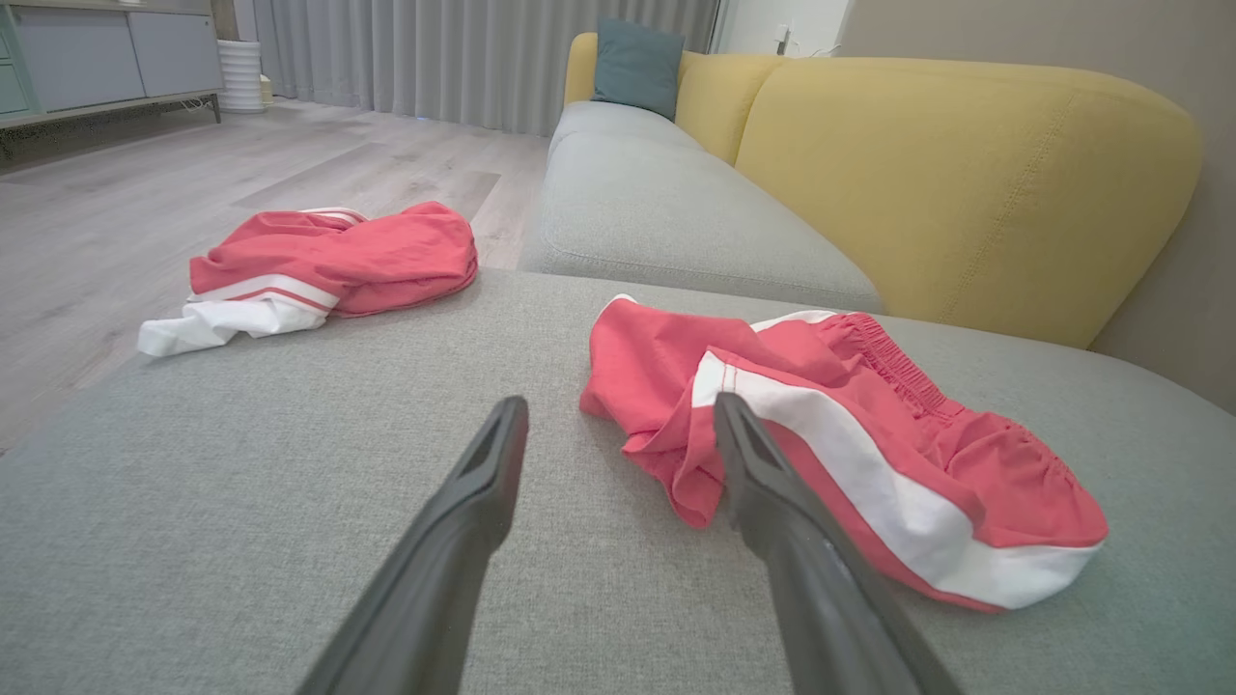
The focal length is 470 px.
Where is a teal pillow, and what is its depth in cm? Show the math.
Pixel: (637, 51)
Edges: (597, 63), (677, 74)
Size in pixels = √((677 − 597)² + (74 − 63)²) = 81 px
Physical size ≈ 43.1 cm
Depth = focal length × physical size ÷ size in pixels = 470 × 43.1 ÷ 81 = 250.1 cm
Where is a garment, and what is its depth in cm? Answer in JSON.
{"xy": [968, 513], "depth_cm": 20.0}
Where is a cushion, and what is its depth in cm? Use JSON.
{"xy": [220, 486], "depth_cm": 21.4}
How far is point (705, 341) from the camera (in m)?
0.243
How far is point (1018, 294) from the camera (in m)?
0.646
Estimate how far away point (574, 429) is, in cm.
27.4
